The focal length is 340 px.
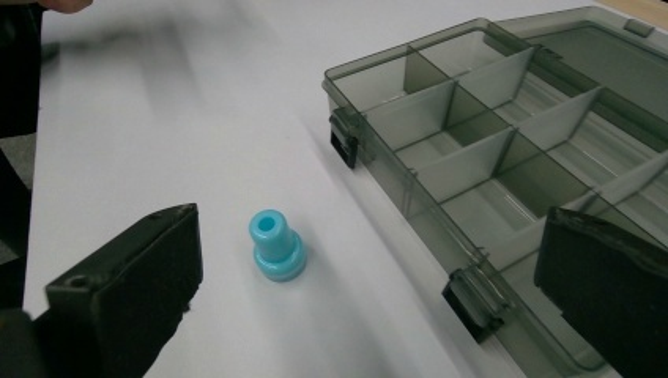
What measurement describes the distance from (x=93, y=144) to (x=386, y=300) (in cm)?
24.5

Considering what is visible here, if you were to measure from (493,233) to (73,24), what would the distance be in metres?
0.48

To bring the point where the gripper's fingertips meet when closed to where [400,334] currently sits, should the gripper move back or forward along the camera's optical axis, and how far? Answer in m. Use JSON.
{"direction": "forward", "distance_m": 0.046}

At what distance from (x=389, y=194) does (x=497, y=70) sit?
0.11 meters

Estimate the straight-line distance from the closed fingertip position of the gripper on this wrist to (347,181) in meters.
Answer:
0.10

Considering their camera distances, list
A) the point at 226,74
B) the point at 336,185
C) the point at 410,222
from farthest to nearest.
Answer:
the point at 226,74
the point at 336,185
the point at 410,222

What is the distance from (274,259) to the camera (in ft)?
0.54

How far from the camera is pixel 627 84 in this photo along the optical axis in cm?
24.7

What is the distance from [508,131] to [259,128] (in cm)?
16.6

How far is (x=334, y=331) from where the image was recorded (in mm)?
162

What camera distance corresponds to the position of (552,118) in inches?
7.49

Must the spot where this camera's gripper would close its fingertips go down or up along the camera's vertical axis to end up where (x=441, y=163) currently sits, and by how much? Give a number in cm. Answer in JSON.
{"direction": "up", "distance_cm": 1.9}

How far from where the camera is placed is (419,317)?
16.2cm

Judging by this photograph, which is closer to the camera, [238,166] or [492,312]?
[492,312]

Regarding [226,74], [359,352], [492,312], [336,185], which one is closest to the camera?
[492,312]

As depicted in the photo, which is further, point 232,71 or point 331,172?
point 232,71

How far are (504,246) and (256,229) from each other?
10.8 centimetres

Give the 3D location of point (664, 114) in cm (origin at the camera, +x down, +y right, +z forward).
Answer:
(-4.9, 21.8, 22.5)

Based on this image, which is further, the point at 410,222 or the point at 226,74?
the point at 226,74

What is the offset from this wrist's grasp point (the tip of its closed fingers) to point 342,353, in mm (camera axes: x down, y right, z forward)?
(68, -5, 43)

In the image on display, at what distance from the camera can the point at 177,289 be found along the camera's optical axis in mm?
69

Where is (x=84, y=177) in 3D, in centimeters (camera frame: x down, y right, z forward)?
(-0.8, -17.5, 23.8)

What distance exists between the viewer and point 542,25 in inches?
11.12

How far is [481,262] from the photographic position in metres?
0.14

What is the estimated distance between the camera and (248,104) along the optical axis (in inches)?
10.80

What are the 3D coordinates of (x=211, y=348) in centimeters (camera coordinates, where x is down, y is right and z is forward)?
(7.6, -5.8, 16.1)

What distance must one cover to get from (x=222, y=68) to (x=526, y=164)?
0.849ft
